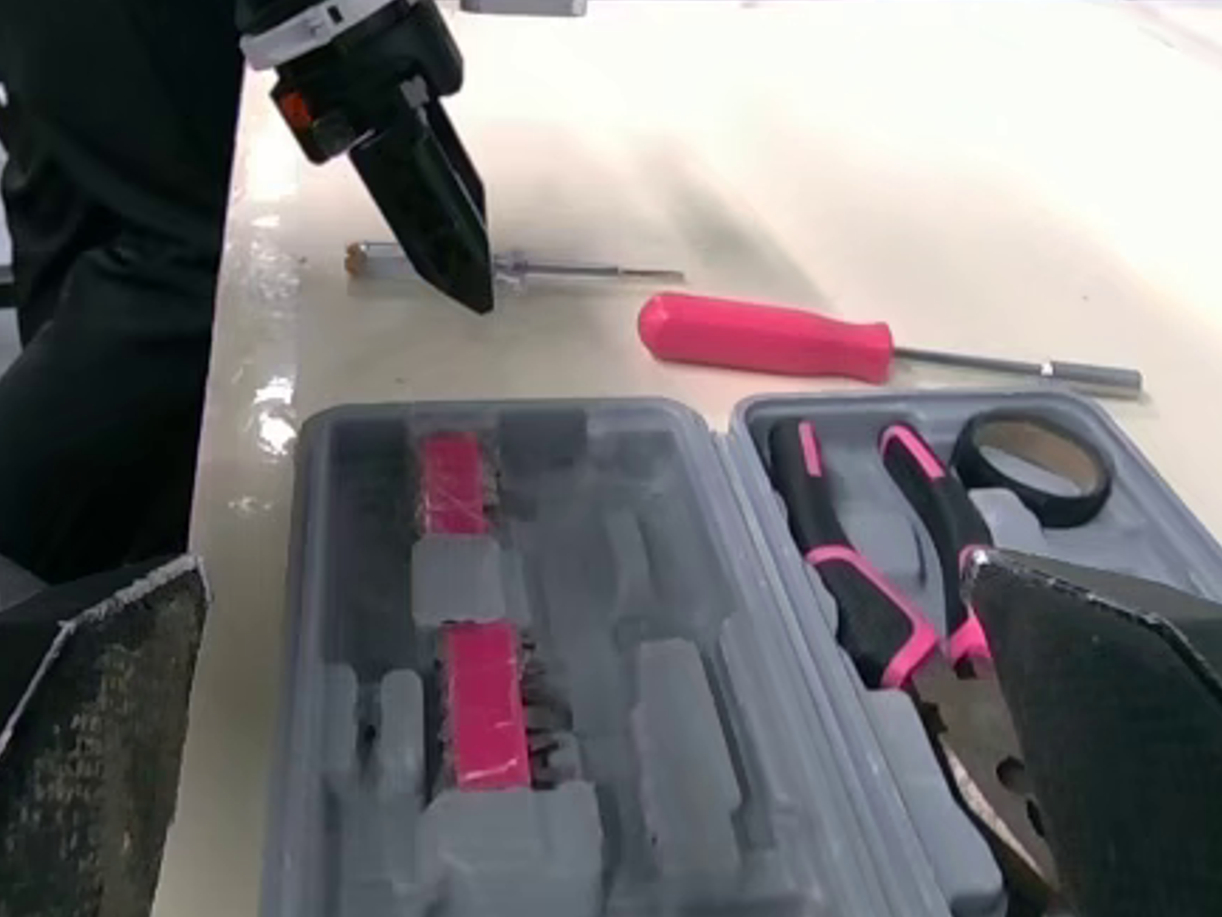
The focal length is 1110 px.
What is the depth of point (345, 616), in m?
0.271
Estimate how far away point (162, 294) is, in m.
0.855
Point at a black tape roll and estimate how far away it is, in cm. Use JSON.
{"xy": [1006, 435], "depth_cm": 32.4}
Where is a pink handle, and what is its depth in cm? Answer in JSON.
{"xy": [712, 331], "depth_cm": 36.6}
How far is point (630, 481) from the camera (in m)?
0.317
